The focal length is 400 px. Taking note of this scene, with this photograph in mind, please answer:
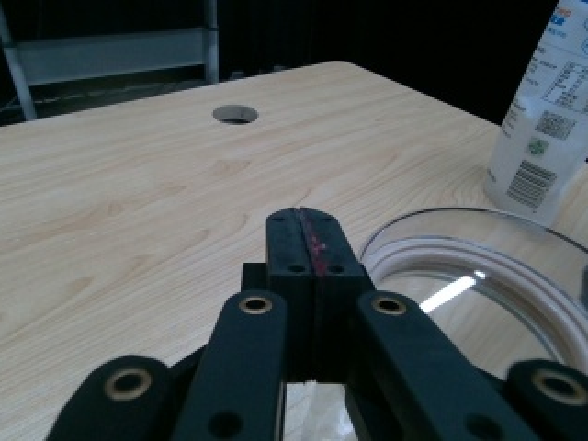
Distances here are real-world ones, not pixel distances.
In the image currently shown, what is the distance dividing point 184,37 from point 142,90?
281mm

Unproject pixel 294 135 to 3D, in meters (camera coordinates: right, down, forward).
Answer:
(0.000, -0.087, 0.406)

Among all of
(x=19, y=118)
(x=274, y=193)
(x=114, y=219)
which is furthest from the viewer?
(x=19, y=118)

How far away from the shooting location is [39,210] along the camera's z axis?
27.3cm

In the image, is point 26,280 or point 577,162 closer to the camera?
point 26,280

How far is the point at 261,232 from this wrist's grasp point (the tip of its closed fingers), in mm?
172

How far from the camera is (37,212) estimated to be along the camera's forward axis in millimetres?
272

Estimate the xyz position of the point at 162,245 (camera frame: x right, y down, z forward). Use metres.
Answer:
(-0.089, 0.017, 0.262)

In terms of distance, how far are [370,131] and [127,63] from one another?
1364 mm

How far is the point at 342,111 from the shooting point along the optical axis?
0.463 metres

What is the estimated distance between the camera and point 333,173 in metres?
0.357

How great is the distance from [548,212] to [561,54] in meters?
0.111

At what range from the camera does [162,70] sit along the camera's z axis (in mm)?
1593

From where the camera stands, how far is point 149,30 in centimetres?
147.9

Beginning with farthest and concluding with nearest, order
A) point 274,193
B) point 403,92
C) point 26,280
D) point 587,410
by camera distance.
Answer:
1. point 403,92
2. point 274,193
3. point 26,280
4. point 587,410

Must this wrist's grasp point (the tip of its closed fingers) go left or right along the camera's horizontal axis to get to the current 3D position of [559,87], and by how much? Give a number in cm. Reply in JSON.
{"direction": "right", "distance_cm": 18.2}

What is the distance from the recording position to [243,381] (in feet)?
0.173

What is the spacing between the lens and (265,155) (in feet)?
1.213

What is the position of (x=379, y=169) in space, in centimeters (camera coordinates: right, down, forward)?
(7.7, -4.6, 37.1)

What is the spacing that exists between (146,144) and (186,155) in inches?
1.68

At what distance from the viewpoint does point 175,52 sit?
155.5cm

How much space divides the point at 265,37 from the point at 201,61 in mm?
462

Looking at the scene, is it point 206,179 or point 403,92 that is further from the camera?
point 403,92

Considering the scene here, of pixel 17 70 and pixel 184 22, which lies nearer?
pixel 17 70

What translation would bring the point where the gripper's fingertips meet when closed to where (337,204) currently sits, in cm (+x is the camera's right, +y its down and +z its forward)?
(3.4, -2.0, 20.8)

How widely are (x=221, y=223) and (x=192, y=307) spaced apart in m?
0.078

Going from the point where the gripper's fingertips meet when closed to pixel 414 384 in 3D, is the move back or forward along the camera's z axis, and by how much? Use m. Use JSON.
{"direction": "back", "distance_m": 0.061}
